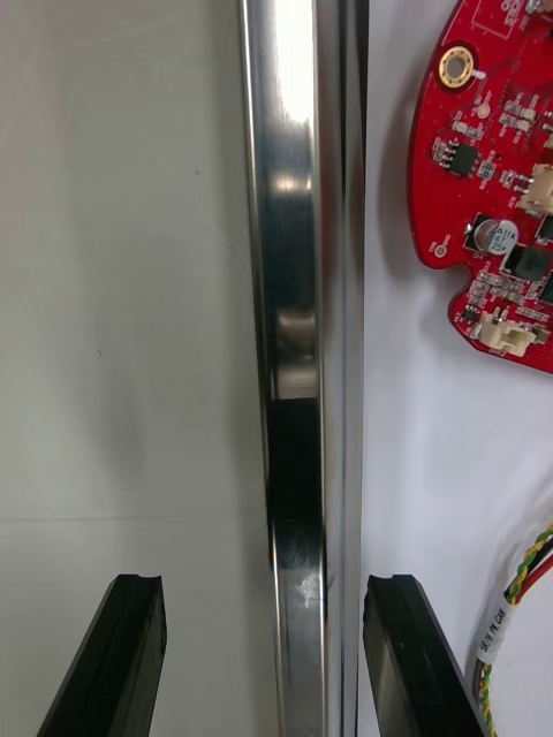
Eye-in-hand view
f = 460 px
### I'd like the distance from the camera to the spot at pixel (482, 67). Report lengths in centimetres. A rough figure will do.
I'd estimate 8 centimetres.

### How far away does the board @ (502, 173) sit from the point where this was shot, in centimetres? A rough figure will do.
It's roughly 8 centimetres from the lens.

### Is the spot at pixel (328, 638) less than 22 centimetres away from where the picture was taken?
Yep.

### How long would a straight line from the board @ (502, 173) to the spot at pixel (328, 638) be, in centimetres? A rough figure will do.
It comes to 10 centimetres.

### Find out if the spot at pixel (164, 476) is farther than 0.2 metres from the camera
Nope.

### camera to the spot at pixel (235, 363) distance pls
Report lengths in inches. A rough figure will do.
Somewhere near 4 inches.

